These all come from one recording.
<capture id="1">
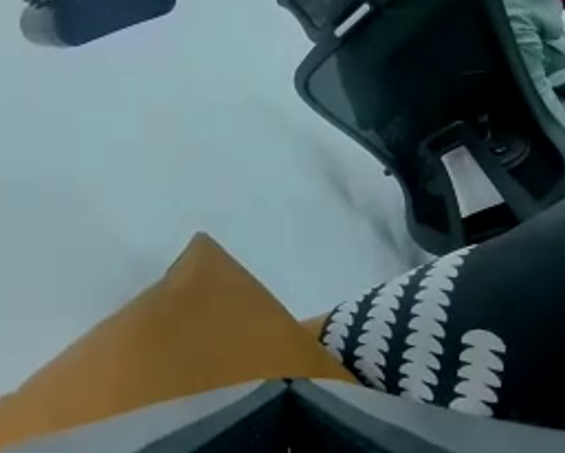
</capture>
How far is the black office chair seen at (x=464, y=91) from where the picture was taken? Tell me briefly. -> The black office chair seen at (x=464, y=91) sits about 60.0 cm away.
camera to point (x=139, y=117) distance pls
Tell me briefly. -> Roughly 59.5 cm from the viewpoint.
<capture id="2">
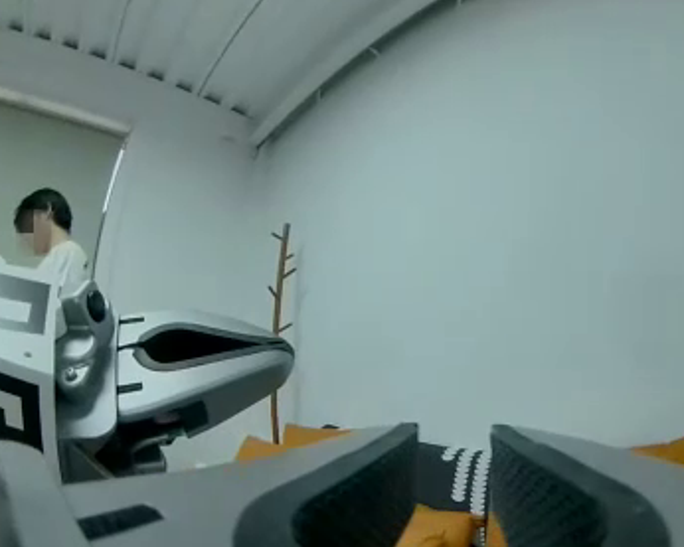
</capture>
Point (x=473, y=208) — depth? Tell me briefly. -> I'd say 91.2 cm.
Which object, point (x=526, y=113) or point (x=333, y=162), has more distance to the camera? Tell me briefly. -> Point (x=333, y=162) is deeper.
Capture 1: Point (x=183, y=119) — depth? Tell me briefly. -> Approximately 67.2 cm.
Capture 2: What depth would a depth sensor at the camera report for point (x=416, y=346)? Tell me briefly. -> Its depth is about 101.6 cm.
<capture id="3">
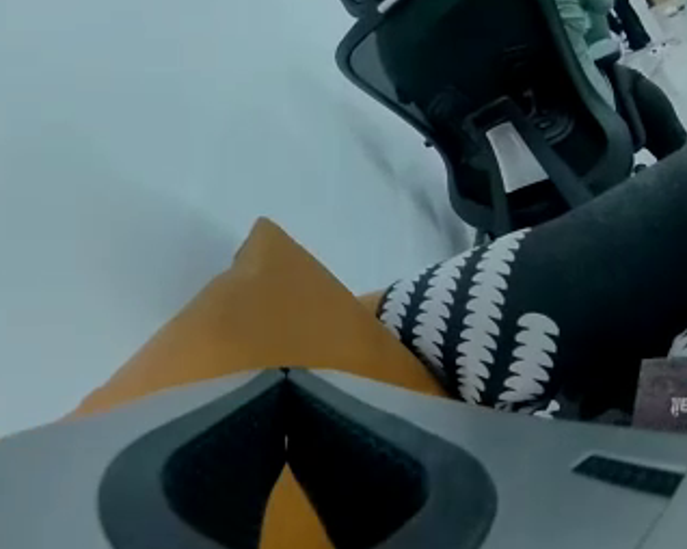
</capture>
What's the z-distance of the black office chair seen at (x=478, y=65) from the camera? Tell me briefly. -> Looks like 58.2 cm.
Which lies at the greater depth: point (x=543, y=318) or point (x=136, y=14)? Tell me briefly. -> The farther one is point (x=136, y=14).
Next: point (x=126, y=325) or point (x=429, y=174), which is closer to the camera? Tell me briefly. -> I'd say point (x=126, y=325).
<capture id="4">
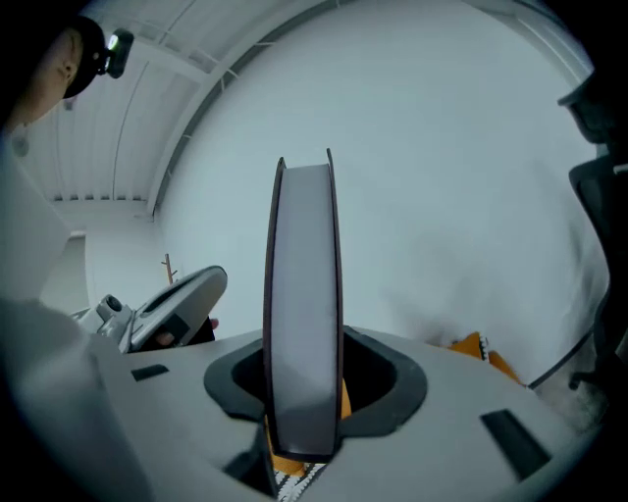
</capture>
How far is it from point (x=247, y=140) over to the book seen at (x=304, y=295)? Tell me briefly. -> About 87.9 cm, straight-line.
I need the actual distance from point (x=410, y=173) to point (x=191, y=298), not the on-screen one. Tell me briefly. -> Best guess: 55.2 cm.
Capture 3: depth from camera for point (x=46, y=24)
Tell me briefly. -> 30.9 cm, roughly.
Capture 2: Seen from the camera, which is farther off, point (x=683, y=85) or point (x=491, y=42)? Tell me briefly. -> point (x=491, y=42)
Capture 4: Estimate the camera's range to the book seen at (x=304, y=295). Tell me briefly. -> The book seen at (x=304, y=295) sits about 8.4 cm away.
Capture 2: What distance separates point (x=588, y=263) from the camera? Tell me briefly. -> 60.0 cm from the camera.
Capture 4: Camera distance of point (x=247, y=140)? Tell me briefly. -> The depth is 63.2 cm.
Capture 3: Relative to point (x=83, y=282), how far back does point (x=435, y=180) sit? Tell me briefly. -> My estimate is 88.4 cm.
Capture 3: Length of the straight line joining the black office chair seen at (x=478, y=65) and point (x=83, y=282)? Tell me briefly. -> Close to 80.2 cm.
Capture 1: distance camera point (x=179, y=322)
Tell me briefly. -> The camera is 28.4 cm from point (x=179, y=322).
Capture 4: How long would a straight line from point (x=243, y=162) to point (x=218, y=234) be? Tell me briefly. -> Just about 41.7 cm.
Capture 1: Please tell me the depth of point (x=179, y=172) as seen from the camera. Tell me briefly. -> About 61.1 cm.
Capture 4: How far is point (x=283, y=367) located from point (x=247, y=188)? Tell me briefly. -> Estimated: 73.6 cm.
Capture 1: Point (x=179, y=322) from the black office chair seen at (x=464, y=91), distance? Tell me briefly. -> ~67.0 cm
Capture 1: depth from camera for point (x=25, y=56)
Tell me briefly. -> Depth: 46.2 cm.
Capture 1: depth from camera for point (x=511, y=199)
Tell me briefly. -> Somewhere near 58.6 cm.
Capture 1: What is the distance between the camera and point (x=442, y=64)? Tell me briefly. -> Depth: 58.3 cm.
